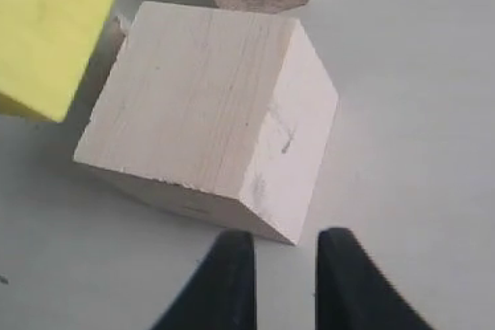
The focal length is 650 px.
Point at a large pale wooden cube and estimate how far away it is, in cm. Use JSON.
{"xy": [209, 125], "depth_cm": 26.3}
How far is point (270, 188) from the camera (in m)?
0.272
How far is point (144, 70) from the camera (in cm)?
28.5
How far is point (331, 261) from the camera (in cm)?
10.1
